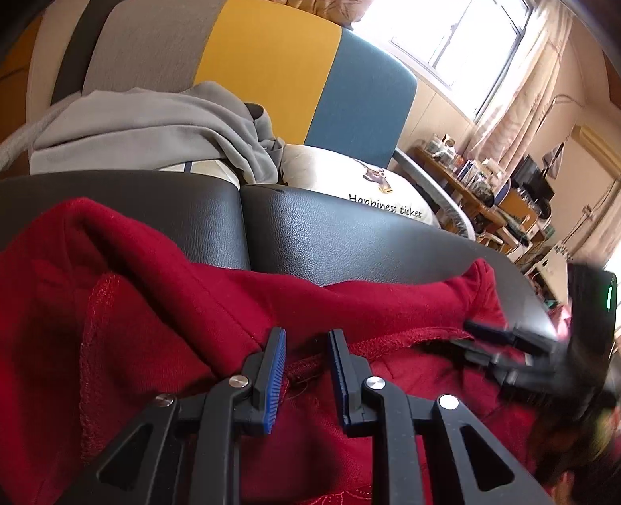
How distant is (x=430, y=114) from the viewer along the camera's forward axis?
109.3cm

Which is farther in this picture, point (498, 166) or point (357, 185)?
point (498, 166)

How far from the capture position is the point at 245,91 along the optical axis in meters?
0.569

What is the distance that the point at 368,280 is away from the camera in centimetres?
22.3

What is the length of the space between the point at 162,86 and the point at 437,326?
0.791 meters

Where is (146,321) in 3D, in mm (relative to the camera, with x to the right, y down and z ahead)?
(-75, 31, 91)

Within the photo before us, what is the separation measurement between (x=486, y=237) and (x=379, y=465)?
1.428 metres

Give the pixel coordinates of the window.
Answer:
(466,31)

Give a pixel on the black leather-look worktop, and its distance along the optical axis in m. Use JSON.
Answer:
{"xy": [332, 239], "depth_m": 0.245}

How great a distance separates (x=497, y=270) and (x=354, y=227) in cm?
42.7

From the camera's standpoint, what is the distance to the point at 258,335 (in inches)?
4.28

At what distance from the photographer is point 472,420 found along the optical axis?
0.049 metres

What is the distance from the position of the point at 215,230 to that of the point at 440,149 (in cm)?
132.1

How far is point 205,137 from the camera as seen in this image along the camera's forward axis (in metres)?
0.420

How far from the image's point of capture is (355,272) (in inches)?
8.80

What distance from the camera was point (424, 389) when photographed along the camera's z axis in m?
0.147

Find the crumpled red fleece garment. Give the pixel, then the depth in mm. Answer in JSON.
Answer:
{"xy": [160, 310], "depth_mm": 95}

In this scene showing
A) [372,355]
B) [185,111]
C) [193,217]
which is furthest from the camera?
[185,111]

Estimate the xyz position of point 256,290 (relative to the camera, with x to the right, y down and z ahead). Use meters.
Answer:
(-0.029, 0.020, 0.127)

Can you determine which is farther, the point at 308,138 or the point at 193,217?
the point at 308,138
